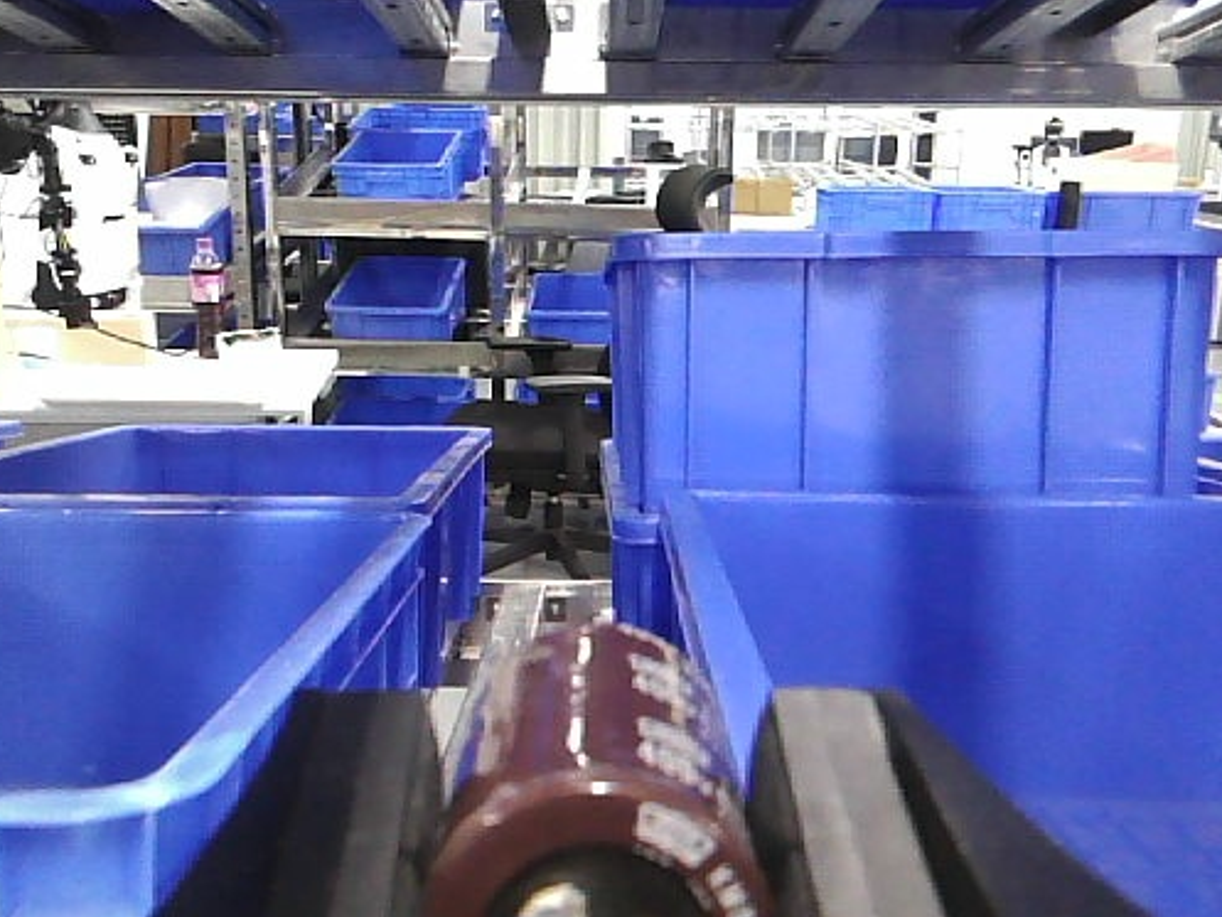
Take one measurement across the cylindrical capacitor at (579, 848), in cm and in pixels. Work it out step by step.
Actual span ≈ 2.6 cm
Opposite edges: (441, 848), (753, 848)
Span in pixels = 753 - 441 = 312 px
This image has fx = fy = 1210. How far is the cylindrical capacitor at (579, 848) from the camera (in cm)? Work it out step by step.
Depth = focal length × actual span / span in pixels = 1210 × 2.6 / 312 = 10.1 cm
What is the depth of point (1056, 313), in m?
0.673
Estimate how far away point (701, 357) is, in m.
0.681
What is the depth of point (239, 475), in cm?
112.9
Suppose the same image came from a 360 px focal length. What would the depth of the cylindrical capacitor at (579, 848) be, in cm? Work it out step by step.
Depth = focal length × actual span / span in pixels = 360 × 2.6 / 312 = 3.0 cm
